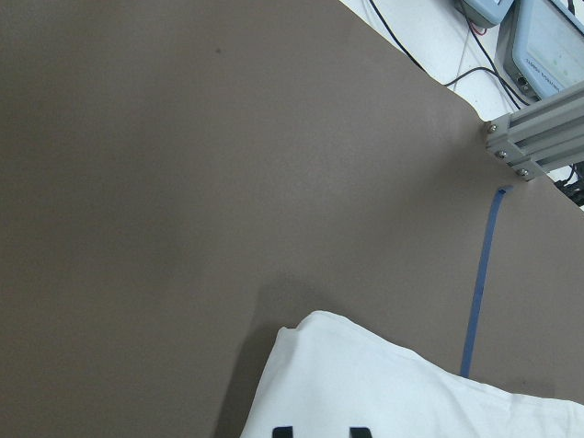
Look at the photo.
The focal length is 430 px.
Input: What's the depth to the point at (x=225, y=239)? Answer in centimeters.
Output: 26.2 cm.
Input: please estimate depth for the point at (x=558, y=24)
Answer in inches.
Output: 28.3 in.
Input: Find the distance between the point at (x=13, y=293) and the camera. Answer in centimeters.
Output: 20.3 cm.
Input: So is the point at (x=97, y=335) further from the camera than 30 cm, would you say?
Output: No.
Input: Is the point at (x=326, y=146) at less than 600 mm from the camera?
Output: Yes.
